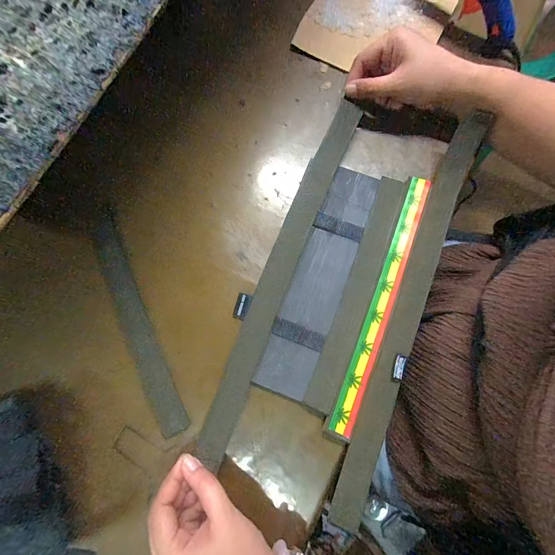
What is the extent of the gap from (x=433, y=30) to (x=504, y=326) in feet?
1.189

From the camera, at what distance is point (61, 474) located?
0.859 feet

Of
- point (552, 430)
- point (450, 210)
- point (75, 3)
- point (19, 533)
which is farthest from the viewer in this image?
point (450, 210)

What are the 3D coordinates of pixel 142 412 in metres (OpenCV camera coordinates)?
(-0.130, 0.130, 0.282)

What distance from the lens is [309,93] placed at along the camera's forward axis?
1.155 feet

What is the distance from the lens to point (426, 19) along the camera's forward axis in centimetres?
36.0

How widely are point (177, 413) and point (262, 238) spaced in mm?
193

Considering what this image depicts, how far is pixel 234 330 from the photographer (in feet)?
0.967

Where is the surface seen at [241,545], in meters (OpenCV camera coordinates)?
(-0.027, 0.204, 0.224)

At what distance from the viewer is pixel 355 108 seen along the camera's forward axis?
1.078ft

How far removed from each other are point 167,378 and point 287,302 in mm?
141

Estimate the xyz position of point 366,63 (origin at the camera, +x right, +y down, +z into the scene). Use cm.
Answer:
(9.3, -22.3, 30.5)

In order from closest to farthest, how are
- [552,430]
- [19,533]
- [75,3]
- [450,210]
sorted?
[552,430]
[75,3]
[19,533]
[450,210]

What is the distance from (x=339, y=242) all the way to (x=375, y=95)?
0.530 feet

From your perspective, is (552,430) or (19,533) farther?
(19,533)

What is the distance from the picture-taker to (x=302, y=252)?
30.6 cm

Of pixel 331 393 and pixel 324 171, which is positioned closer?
pixel 331 393

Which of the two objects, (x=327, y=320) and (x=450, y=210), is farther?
(x=450, y=210)

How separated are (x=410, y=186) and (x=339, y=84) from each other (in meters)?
0.154

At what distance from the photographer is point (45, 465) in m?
0.262

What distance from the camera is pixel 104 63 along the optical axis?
0.576 feet

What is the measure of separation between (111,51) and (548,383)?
0.332m

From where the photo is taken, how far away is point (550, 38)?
1009 mm
